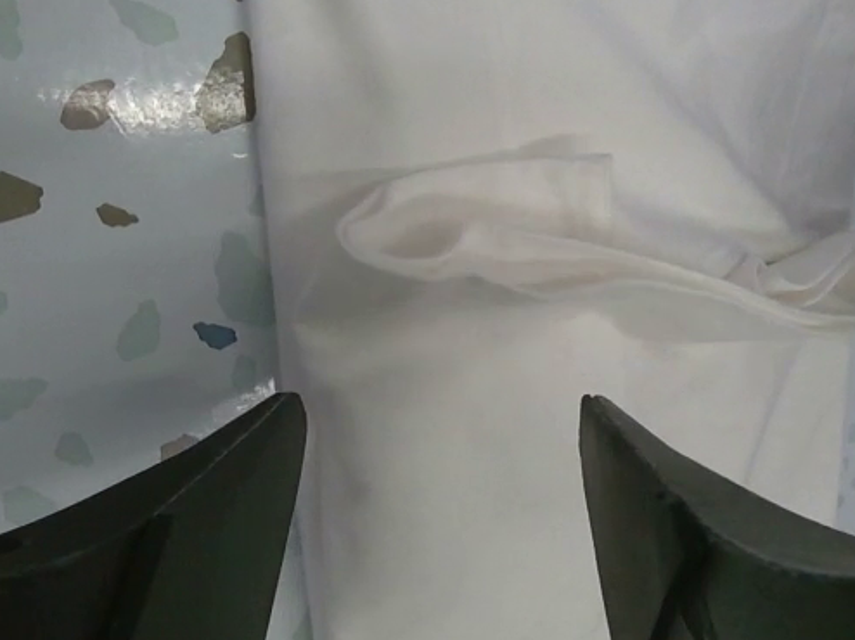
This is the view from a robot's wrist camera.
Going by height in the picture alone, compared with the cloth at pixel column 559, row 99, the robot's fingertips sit lower.
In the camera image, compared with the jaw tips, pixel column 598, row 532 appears lower.
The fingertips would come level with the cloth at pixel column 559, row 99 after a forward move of 11.4 cm.
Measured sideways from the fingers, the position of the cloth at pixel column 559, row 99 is 3.6 cm right.
